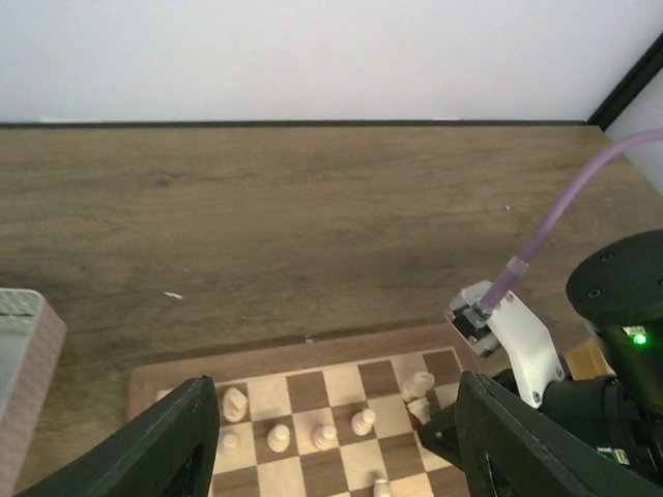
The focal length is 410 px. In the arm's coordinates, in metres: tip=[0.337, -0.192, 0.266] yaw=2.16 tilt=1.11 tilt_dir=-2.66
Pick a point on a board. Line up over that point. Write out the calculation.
Board: at (303, 398)
Where the gripper would land: below the picture
Offset right in the picture ~ 0.020 m
Offset up in the picture ~ 0.075 m
Picture right, in the arm's axes = (cos(yaw), sin(yaw)) = (cos(2.16), sin(2.16)) = (-0.556, 0.831)
Picture up, in the arm's axes = (-sin(yaw), cos(yaw)) = (-0.831, -0.556)
Move = offset right * picture right + offset up * picture up = 0.020 * (-0.556, 0.831) + 0.075 * (-0.831, -0.556) = (-0.073, -0.025) m
Goal = tip + move = (0.337, -0.192) + (-0.073, -0.025) = (0.264, -0.217) m
Distance to move = sqrt((-0.073)**2 + (-0.025)**2) = 0.077 m
Lined up to begin with (within 0.02 m)? 0.077 >= 0.02, so no
